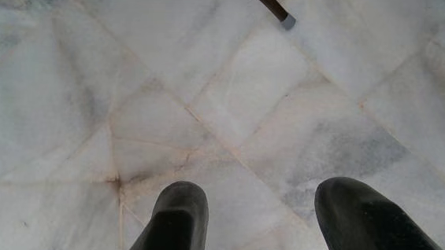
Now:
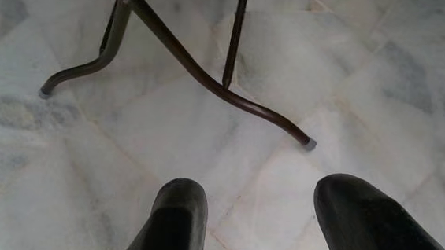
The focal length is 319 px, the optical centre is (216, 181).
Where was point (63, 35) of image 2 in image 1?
out of view
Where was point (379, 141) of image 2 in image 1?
[363, 21]
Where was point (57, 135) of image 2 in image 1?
[46, 15]
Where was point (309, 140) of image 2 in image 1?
[288, 16]
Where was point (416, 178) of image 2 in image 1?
[396, 60]
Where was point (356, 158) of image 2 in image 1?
[336, 38]
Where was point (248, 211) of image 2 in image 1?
[222, 87]
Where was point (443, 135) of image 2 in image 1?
[435, 15]
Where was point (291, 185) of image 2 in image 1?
[266, 64]
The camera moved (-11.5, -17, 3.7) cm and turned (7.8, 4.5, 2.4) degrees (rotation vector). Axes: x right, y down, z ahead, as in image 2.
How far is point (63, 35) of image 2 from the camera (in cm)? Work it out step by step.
Same point in image 1: out of view, so can't triangulate
Estimated depth ~ 82.3 cm
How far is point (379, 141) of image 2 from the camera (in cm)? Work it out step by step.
Same point in image 1: (363, 21)
Lens distortion: small
With the camera's turn undone = (363, 21) rotated by (-7.8, -4.5, -2.4) degrees = (321, 71)
Shift in y = 71 - 141 = -70 px
Pixels from centre = 71 - 181 = -110 px
Depth = (focal length * move down - pixels from centre * move ahead) / shift = (319 * (-17) - (-110) * 3.7) / (-70) = (-5423 - (-407)) / (-70) = -5016 / (-70) = 71.7 cm
